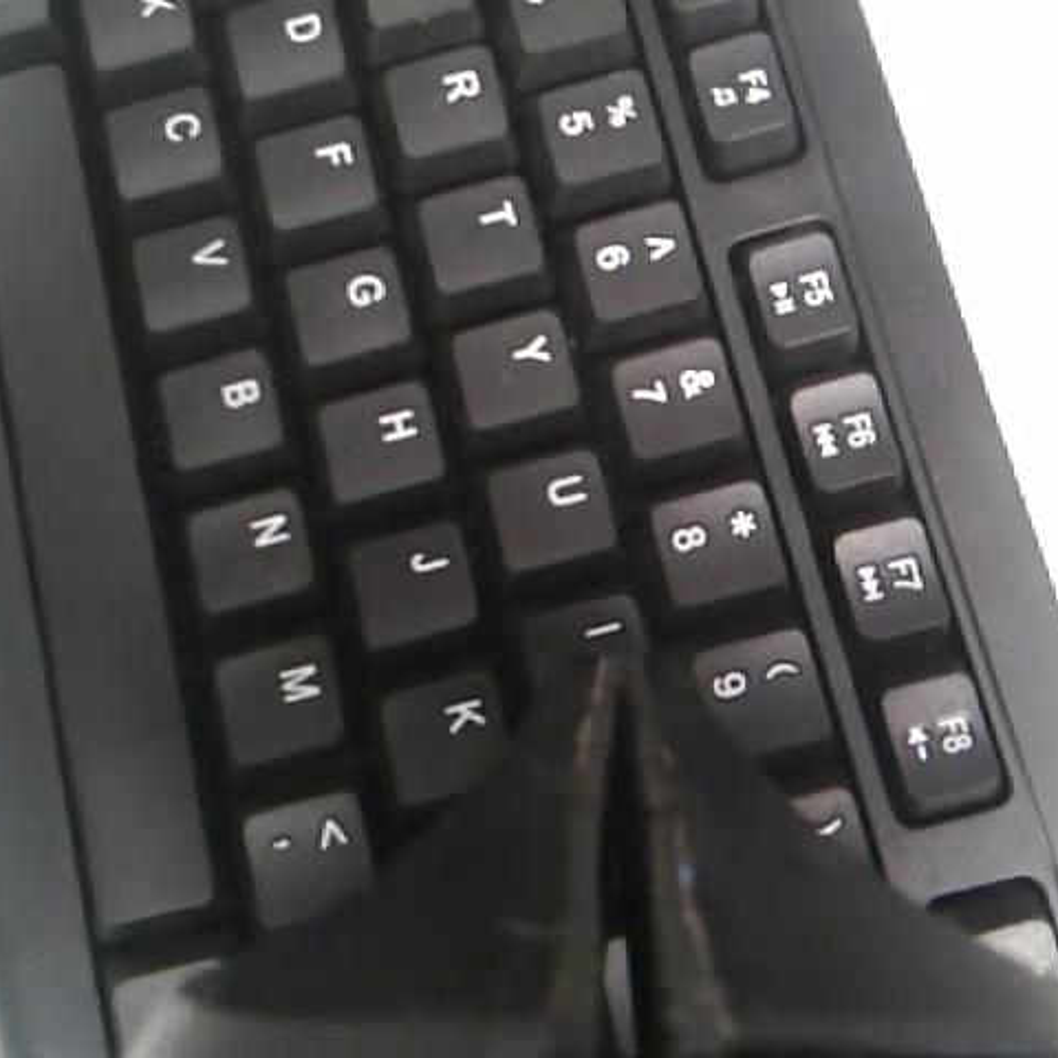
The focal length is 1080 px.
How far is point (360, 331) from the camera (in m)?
0.14
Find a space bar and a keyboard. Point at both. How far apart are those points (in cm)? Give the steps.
Space bar: at (76, 461), depth ≈ 14.0 cm
Keyboard: at (380, 353), depth ≈ 14.0 cm
Difference in the image plane ≈ 4.1 cm
Depth difference = 14.0 − 14.0 = 0.0 cm
Total distance = √(difference in the image plane² + depth difference²) = √(4.1² + 0.0²) = 4.1 cm
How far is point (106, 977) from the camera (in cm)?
13.1
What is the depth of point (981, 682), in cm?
13.1
